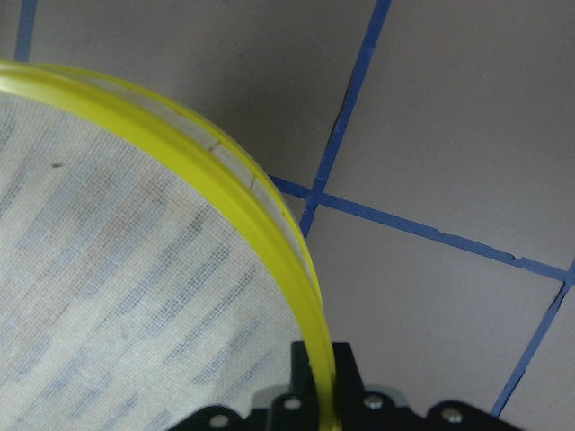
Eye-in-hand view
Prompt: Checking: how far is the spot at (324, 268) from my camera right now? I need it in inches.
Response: 13.9 in

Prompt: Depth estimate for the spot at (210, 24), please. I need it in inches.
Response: 11.8 in

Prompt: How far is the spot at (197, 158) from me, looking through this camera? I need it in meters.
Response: 0.119 m

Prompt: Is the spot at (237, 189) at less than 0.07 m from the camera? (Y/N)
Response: N

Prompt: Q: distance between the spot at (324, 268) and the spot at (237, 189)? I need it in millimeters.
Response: 242 mm

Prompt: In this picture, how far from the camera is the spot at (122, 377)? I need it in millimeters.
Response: 194 mm

